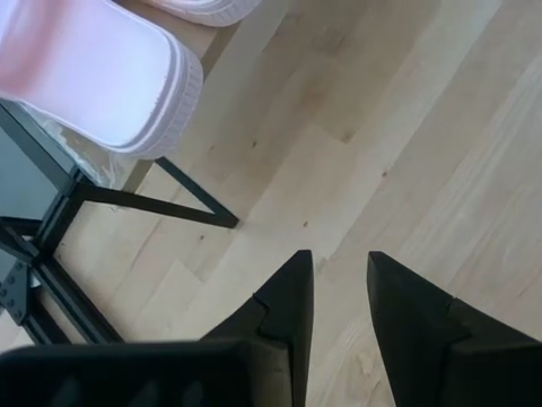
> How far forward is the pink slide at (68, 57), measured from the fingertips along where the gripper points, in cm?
15.6 cm
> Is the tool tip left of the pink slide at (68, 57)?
Nope
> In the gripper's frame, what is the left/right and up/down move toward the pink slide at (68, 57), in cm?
16.8 cm to the left, 6.7 cm up
